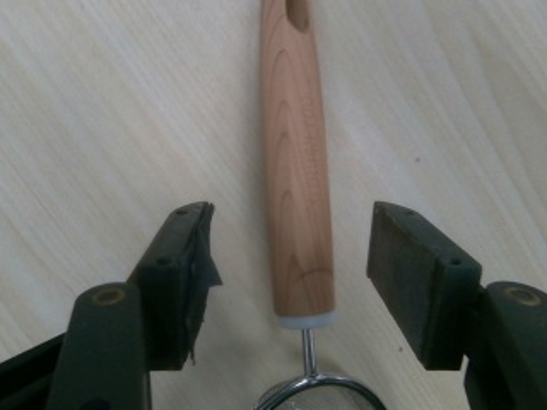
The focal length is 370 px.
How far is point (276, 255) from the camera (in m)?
0.129
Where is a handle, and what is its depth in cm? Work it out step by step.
Position in the image: (293, 171)
Opposite edges: (265, 160), (325, 157)
Span in pixels = √((325 − 265)² + (160 − 157)²) = 60 px
Physical span ≈ 2.1 cm
Distance from the camera = focal length × physical span / span in pixels = 370 × 2.1 / 60 = 12.9 cm
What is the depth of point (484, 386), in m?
0.065
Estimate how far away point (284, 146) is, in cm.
12.6
